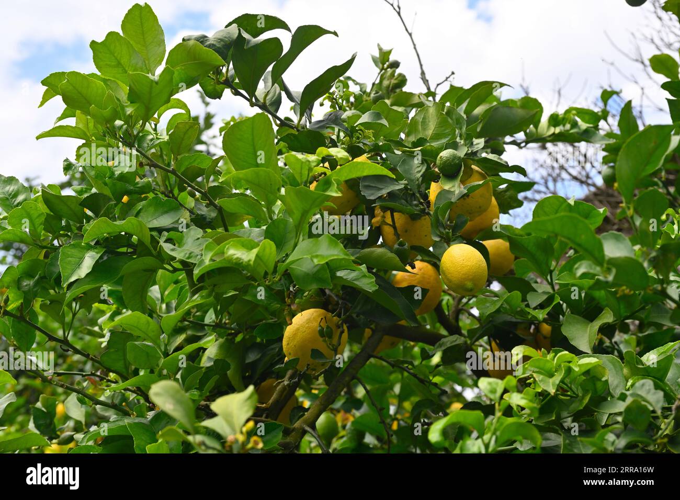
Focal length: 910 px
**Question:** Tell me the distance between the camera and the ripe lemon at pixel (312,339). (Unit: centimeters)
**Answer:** around 106.2 cm

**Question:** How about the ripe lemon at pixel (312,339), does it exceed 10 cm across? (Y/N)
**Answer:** N

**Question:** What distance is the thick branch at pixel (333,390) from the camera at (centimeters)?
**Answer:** around 117.2 cm

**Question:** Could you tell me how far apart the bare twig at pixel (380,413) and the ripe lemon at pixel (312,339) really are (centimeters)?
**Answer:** around 24.1 cm

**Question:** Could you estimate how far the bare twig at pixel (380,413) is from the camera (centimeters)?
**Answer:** around 125.1 cm

